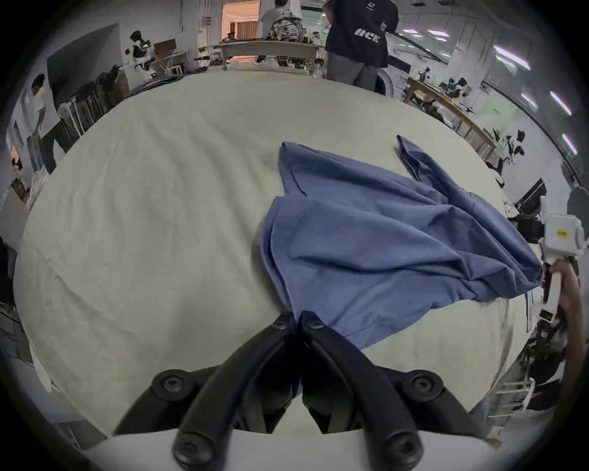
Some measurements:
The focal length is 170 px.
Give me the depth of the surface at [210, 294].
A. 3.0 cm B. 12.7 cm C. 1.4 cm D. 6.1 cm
B
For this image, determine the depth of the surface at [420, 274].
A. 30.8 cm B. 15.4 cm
B
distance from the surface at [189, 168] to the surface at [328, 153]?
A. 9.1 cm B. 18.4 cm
B
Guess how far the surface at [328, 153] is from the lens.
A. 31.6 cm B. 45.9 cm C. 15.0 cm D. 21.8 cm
D
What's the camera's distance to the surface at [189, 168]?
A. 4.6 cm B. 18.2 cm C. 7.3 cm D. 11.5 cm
B
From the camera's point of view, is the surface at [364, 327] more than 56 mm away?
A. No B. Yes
B
